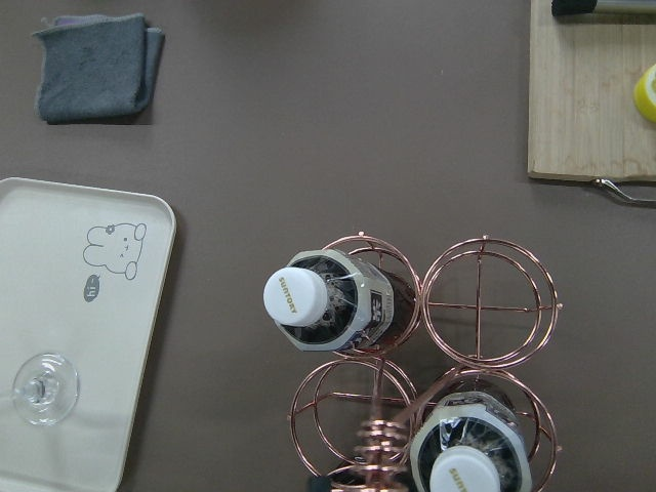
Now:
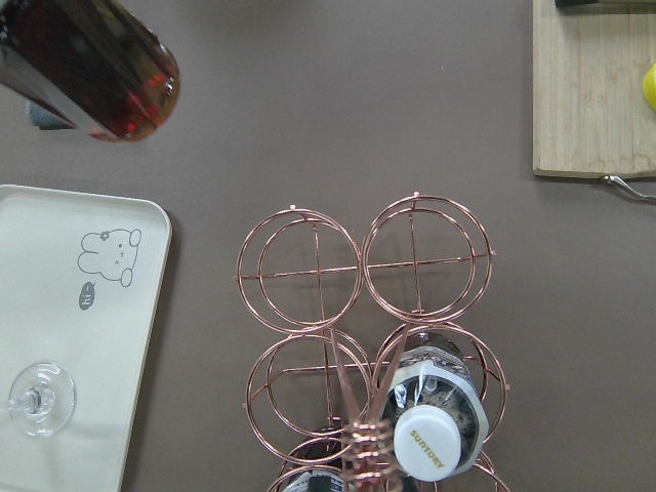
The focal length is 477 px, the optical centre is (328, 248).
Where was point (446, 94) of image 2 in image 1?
[445, 98]
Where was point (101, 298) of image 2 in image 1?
[106, 291]
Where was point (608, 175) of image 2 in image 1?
[599, 179]
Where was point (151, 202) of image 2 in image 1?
[157, 197]
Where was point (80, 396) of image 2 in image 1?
[83, 386]
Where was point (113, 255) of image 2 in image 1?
[118, 249]
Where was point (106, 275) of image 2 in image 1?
[111, 268]
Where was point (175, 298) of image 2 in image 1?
[179, 292]
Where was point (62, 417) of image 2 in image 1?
[65, 407]
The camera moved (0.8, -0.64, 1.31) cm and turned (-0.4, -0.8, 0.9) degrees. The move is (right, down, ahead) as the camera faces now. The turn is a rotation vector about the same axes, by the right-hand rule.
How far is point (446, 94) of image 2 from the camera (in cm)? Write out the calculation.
In image 1: (445, 98)
Lens distortion: small
Without the rotation = (445, 98) rotated by (0.4, 0.8, -0.9) degrees = (450, 92)
Parallax in x = 450 - 446 = 4 px, too small to triangulate
Depth ~ 48.1 cm
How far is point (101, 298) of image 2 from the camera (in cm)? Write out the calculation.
In image 1: (106, 291)
Lens distortion: small
Without the rotation = (106, 291) rotated by (0.4, 0.8, -0.9) degrees = (115, 291)
Parallax in x = 115 - 101 = 14 px
Pixels from centre = 115 - 328 = -213 px
Depth = (focal length * move right - pixels from centre * move ahead) / parallax = (477 * 0.8 - (-213) * 1.31) / 14 = (381.6 - (-279.03)) / 14 = 660.63 / 14 = 47.2 cm
